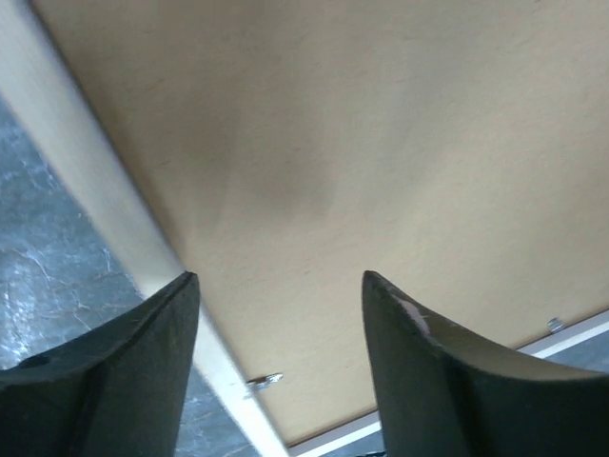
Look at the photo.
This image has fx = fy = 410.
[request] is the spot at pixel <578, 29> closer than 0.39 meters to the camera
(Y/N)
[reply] Y
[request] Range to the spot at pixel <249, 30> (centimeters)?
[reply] 12.8 centimeters
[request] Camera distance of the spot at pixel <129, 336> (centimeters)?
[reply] 8.6 centimeters
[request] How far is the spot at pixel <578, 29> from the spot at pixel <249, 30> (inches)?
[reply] 5.4 inches
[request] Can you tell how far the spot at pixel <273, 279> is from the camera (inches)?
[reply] 7.8 inches
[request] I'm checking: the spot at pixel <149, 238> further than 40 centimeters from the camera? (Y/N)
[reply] N
